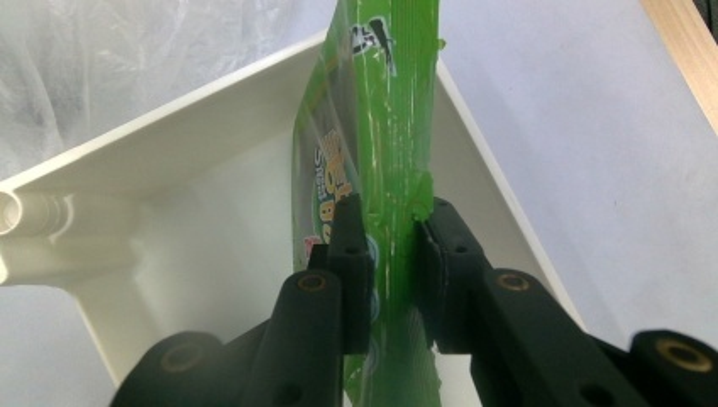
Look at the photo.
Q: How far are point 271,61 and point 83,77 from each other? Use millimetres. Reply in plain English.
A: The Euclidean distance from point 271,61 to point 83,77 measures 85 mm.
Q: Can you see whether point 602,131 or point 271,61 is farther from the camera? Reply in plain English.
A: Given point 602,131 and point 271,61, the farther one from the lens is point 602,131.
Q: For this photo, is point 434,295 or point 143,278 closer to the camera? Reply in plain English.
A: In the depth comparison of point 434,295 and point 143,278, the closer one is point 434,295.
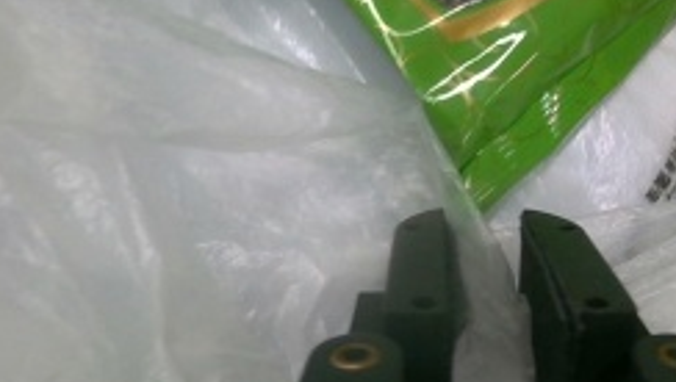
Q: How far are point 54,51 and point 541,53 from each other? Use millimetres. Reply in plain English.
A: The Euclidean distance from point 54,51 to point 541,53 measures 89 mm.
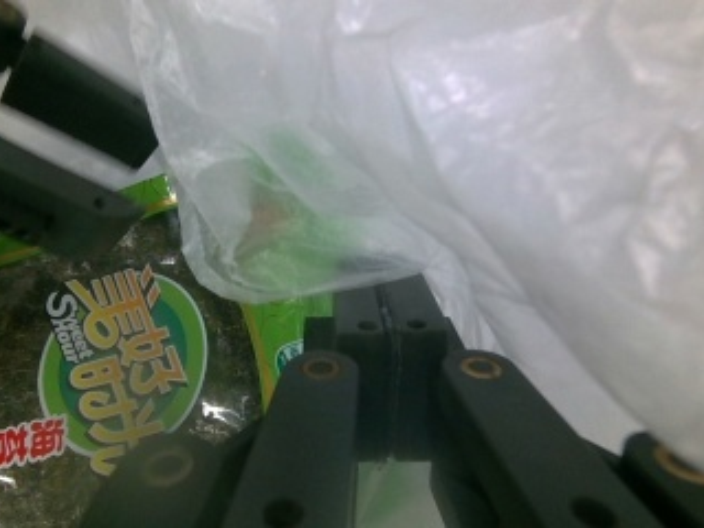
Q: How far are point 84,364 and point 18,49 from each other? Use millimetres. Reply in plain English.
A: The Euclidean distance from point 84,364 to point 18,49 measures 94 mm.
